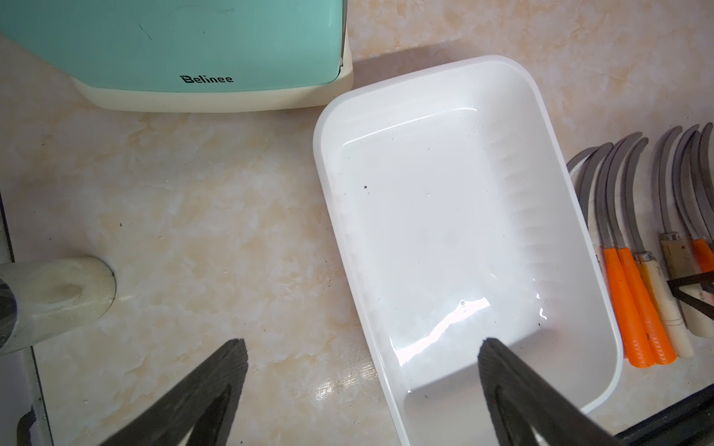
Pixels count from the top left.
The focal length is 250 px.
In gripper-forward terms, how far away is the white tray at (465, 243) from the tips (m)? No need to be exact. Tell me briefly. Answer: 0.20 m forward.
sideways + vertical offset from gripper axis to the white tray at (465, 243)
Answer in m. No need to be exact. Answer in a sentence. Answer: It's 0.13 m to the right and 0.09 m down.
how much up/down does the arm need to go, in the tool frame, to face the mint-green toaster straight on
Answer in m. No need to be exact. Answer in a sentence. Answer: Offset is 0.10 m up.
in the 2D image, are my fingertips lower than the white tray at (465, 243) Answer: Yes.
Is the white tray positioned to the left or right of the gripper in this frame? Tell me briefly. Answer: Hmm, right.
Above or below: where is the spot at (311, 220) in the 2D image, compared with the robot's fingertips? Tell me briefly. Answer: The spot at (311, 220) appears above the robot's fingertips in the 2D image.
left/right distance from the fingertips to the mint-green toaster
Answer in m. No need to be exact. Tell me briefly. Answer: 0.17 m to the left, more or less.
